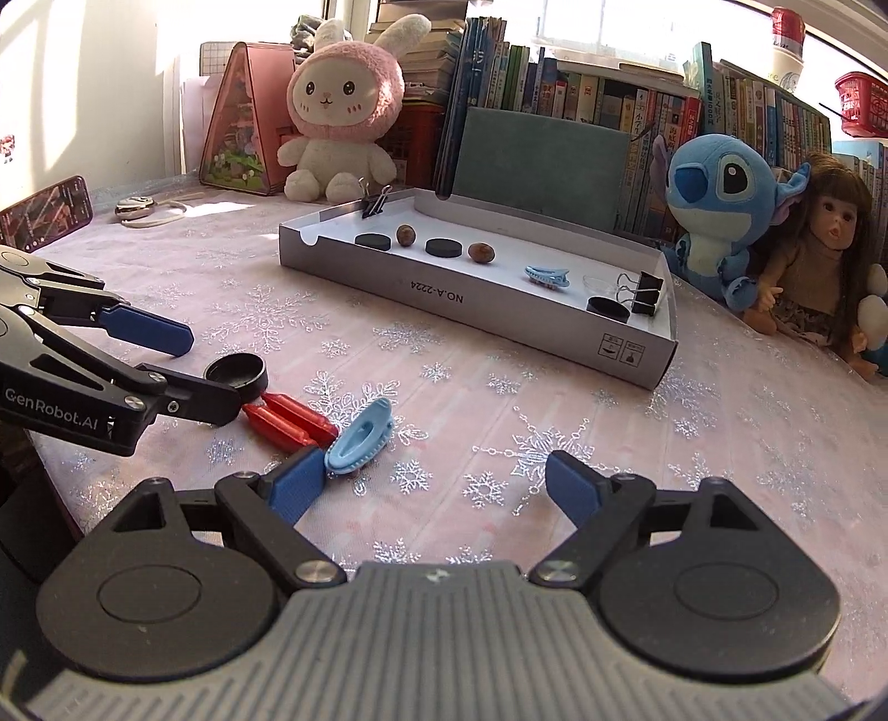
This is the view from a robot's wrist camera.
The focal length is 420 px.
- Suppose the gripper picks items starting from the bottom of the frame and working up. Which of the blue plush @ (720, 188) or the blue hair clip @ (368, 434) does it pick second?
- The blue plush
- If the blue plush were packed so it is in the same image column as the blue hair clip, would that mean pushing it right?
- No
- If this were one lens of a stereo pair, which would show the smaller disparity between left and right images: the blue hair clip or the blue plush?
- The blue plush
- Counting objects from the left edge of the photo, would the blue hair clip be counted before the blue plush?
- Yes
- Pulled directly away from the camera, would the blue plush lead the way ahead of the blue hair clip?
- Yes
